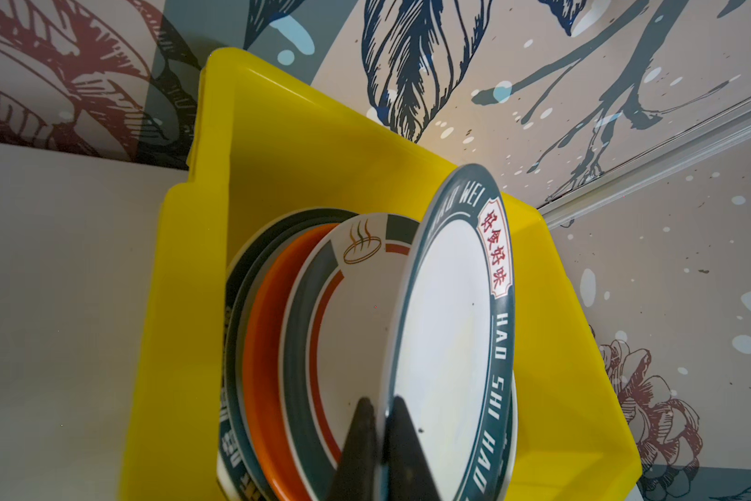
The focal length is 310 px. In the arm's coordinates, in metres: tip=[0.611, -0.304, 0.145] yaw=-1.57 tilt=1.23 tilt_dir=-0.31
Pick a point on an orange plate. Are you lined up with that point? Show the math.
Orange plate: at (263, 371)
Going straight down, the gripper lands at: (273, 434)
Error right in the image ≈ -0.011 m
Error up in the image ≈ 0.023 m
Image right, in the arm's axes = (cos(yaw), sin(yaw)) = (cos(-1.57), sin(-1.57)) = (0.001, -1.000)
Image up, in the arm's axes = (-sin(yaw), cos(yaw)) = (1.000, 0.001)
Move = error right × image right + error up × image up = -0.011 × (0.001, -1.000) + 0.023 × (1.000, 0.001) = (0.023, 0.011) m
New position = tip + move = (0.611, -0.304) + (0.023, 0.011) = (0.634, -0.293) m
Distance to move = √(0.023² + 0.011²) = 0.025 m
Lined up (within 0.02 m)? 0.025 ≥ 0.02, so no
